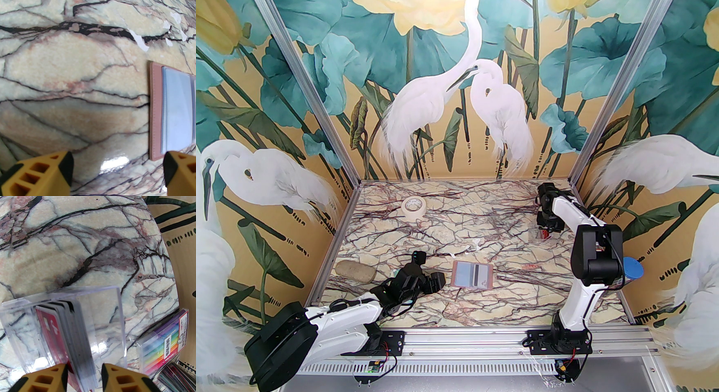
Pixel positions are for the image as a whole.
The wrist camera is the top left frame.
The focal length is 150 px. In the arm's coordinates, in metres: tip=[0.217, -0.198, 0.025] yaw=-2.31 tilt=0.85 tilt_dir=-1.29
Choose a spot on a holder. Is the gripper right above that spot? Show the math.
Holder: pixel (179, 110)
Spot straight below the gripper: (97, 148)
Offset right in the image ≈ 0.097 m
Offset up in the image ≈ 0.032 m
Image right, in the arm's axes = (cos(yaw), sin(yaw)) = (cos(-2.31), sin(-2.31)) = (-0.674, -0.739)
Image up, in the arm's axes = (-sin(yaw), cos(yaw)) = (0.739, -0.674)
Move = offset right · image right + offset up · image up = 0.097 · (-0.674, -0.739) + 0.032 · (0.739, -0.674) = (-0.042, -0.093) m
New position = tip + move = (0.217, -0.198) + (-0.042, -0.093) = (0.175, -0.291) m
Length of the move = √((-0.042)² + (-0.093)²) = 0.102 m
Lined up (within 0.02 m)? 0.102 ≥ 0.02, so no
